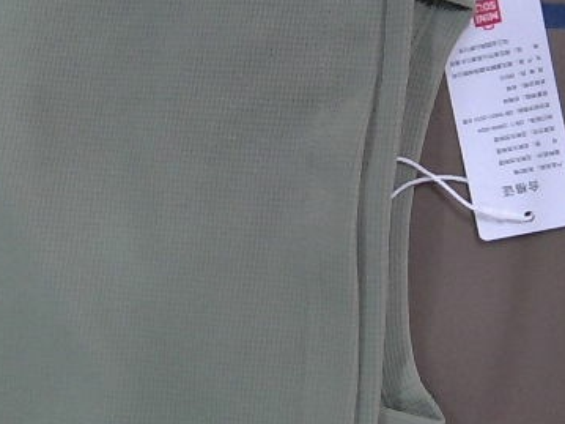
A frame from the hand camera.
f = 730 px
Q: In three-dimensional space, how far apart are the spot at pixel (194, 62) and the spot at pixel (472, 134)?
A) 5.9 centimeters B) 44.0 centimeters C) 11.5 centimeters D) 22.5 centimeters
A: C
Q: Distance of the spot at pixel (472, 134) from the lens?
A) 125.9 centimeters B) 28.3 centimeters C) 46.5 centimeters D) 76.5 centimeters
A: B
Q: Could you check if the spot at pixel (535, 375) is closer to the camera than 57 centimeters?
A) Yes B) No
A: A
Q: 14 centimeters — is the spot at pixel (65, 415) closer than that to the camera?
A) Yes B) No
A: B
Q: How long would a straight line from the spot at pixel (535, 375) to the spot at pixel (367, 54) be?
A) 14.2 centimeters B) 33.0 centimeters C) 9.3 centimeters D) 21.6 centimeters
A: A
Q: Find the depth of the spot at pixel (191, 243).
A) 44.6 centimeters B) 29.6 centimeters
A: B
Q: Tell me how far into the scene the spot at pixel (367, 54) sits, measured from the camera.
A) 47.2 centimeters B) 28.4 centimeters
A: B
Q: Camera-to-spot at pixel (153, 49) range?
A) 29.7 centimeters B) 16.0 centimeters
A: A
